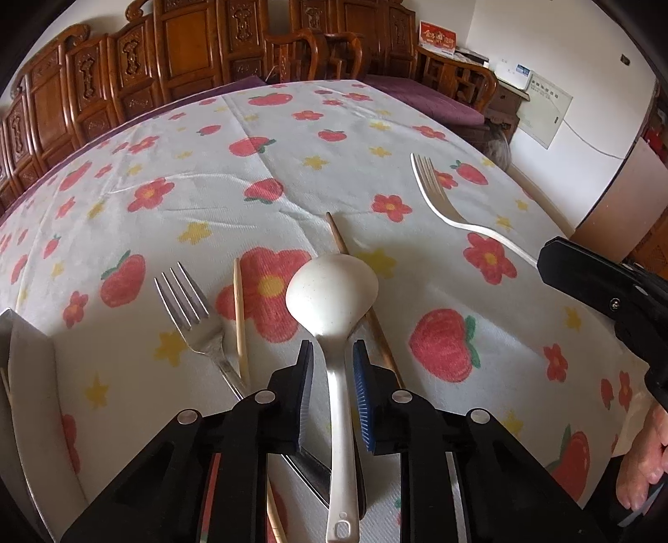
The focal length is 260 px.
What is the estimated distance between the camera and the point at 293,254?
0.572 feet

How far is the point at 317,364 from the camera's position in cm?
13.7

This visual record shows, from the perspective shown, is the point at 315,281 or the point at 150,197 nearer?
the point at 315,281

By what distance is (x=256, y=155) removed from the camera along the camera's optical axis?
24.1 cm

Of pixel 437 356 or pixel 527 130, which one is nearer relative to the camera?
pixel 437 356

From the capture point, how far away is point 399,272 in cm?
17.4

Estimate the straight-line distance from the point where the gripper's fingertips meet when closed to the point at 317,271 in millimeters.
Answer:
44

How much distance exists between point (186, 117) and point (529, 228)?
53.3 cm

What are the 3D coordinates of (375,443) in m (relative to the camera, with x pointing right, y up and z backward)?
(0.012, -0.046, -0.063)

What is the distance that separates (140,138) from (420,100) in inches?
32.87

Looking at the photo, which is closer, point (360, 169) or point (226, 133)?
point (360, 169)

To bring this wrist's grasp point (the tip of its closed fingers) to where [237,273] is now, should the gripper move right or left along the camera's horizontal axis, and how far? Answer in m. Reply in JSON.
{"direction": "left", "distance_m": 0.062}

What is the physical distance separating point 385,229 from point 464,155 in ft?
0.736

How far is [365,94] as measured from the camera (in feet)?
1.321

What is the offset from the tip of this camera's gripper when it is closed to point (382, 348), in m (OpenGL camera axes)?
(0.029, -0.002, -0.013)

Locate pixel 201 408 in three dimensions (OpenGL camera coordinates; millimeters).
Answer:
(-72, -68, -115)

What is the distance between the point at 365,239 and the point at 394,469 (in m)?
0.154

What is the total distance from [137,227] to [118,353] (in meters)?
0.118

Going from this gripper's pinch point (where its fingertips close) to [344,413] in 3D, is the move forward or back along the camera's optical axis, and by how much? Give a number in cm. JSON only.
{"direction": "back", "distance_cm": 2.1}

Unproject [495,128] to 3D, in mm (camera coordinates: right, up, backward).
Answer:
(960, 922, -1085)

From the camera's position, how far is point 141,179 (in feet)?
0.712

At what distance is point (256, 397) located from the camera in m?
0.074

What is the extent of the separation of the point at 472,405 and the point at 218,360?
15.3 centimetres

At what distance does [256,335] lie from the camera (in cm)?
14.2

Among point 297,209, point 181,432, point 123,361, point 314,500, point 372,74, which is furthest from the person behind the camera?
point 372,74

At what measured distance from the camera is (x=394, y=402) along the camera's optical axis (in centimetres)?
7.3

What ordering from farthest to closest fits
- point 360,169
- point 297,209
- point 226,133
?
1. point 226,133
2. point 360,169
3. point 297,209
